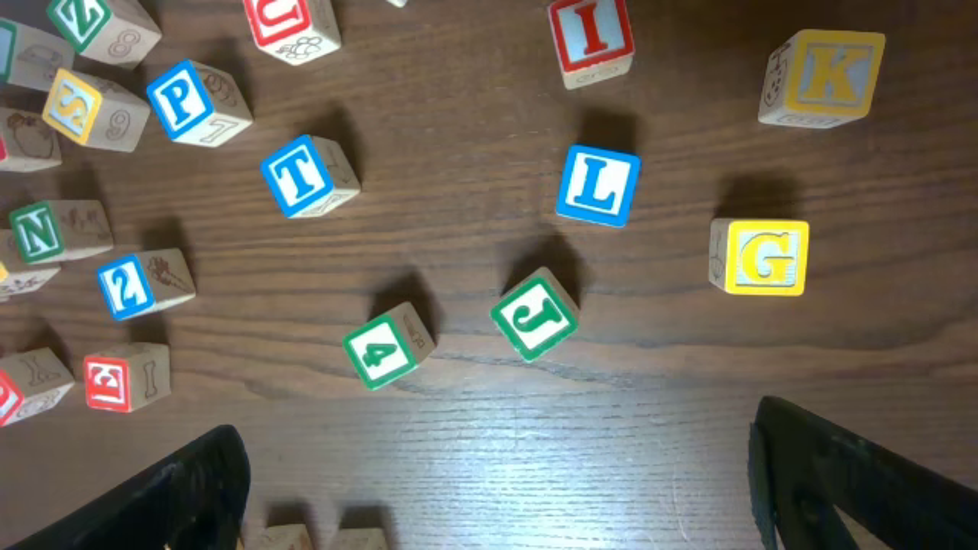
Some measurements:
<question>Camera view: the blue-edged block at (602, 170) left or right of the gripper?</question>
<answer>I'd say right.</answer>
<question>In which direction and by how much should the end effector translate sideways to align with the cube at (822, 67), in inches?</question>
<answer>Maybe 5.0 inches to the right.</answer>
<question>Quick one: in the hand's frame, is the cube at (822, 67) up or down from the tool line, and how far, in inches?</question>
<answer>You'd move 2.5 inches up.</answer>
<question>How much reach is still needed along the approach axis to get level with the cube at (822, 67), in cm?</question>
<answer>About 13.0 centimeters along the axis.</answer>
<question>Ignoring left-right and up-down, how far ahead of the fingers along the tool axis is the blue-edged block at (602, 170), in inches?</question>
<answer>Around 5.3 inches to go.</answer>
